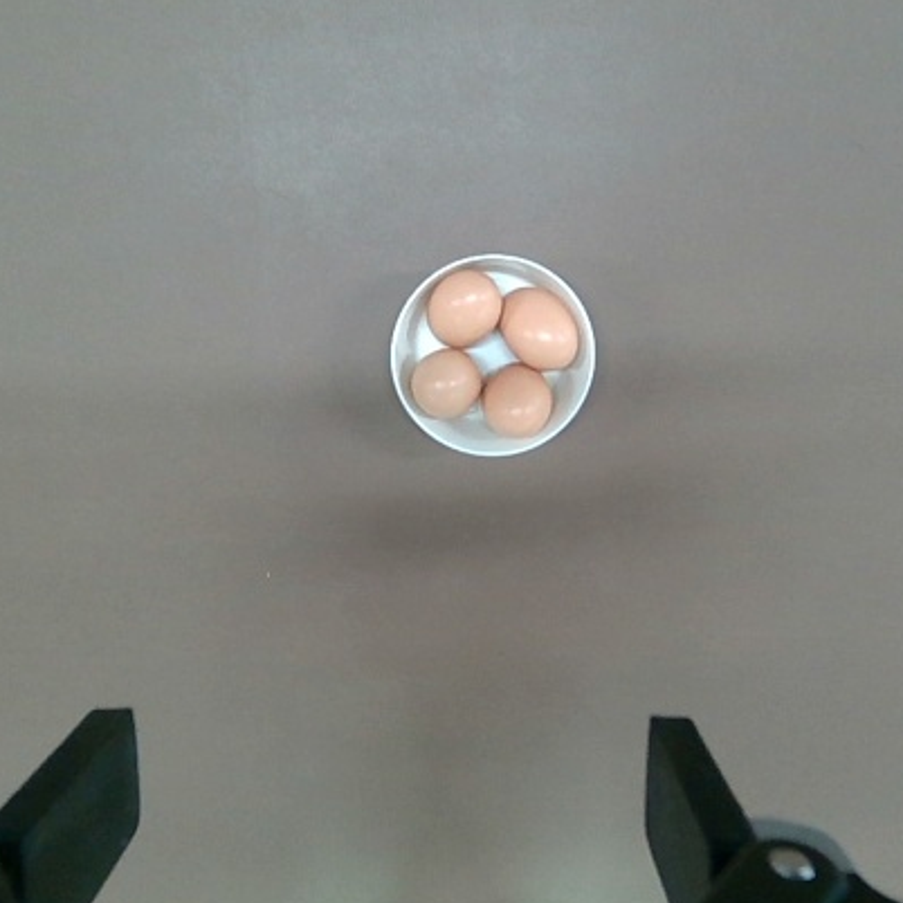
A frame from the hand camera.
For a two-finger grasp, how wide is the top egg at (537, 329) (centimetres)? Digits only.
4.3
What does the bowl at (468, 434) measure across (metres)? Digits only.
0.121
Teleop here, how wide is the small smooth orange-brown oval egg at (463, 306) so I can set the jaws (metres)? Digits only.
0.046
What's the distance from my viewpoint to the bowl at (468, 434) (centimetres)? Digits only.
52.5
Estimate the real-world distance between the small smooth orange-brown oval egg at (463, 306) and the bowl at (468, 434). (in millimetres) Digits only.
78
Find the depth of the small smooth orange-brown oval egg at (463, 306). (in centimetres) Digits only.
49.9
